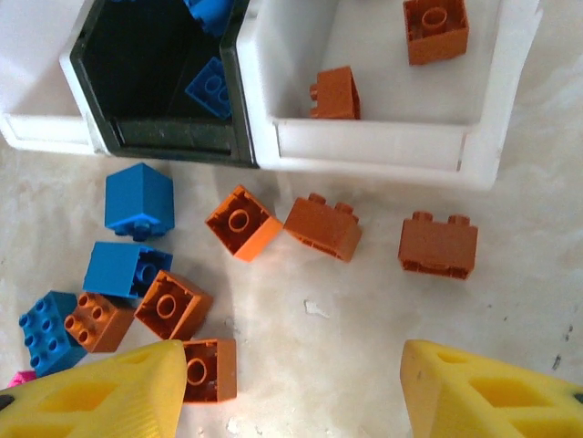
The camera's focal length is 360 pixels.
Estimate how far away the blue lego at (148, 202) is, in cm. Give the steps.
Actual span ≈ 4.4 cm
Edges: (105, 202), (173, 202)
Apparent span = 173 − 105 = 68 px
Depth = focal length × actual span ÷ apparent span = 360 × 4.4 ÷ 68 = 23.3 cm
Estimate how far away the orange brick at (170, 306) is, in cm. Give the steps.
Actual span ≈ 3.7 cm
Edges: (147, 293), (200, 324)
Apparent span = √((200 − 147)² + (324 − 293)²) = 61 px
Depth = focal length × actual span ÷ apparent span = 360 × 3.7 ÷ 61 = 21.8 cm
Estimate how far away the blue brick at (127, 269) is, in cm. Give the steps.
Actual span ≈ 3.2 cm
Edges: (124, 296), (131, 244)
Apparent span = √((131 − 124)² + (296 − 244)²) = 52 px
Depth = focal length × actual span ÷ apparent span = 360 × 3.2 ÷ 52 = 22.2 cm
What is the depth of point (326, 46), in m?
0.24
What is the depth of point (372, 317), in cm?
18.8
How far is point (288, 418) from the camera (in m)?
0.19
